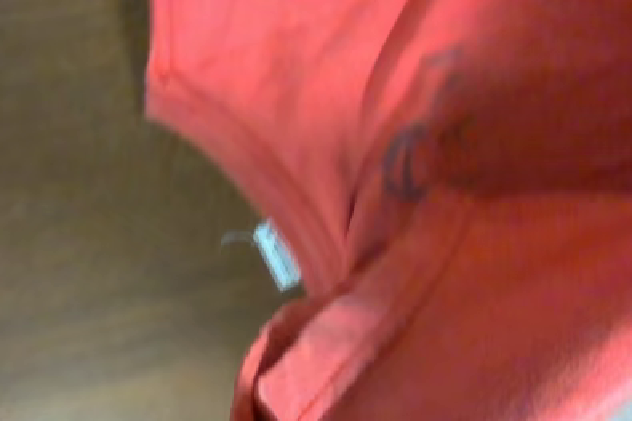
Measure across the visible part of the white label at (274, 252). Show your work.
Real size ~ 3.4 cm
Edge pixels: (261, 225), (292, 286)
Size in pixels = sqrt((292 - 261)**2 + (286 - 225)**2) = 68 px
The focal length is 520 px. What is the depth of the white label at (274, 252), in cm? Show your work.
Distance = focal length * real size / size in pixels = 520 * 3.4 / 68 = 26.0 cm
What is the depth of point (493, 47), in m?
0.233
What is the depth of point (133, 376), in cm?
26.3
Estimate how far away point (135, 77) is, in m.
0.238
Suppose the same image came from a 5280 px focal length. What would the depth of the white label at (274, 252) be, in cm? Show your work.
Distance = focal length * real size / size in pixels = 5280 * 3.4 / 68 = 264.0 cm
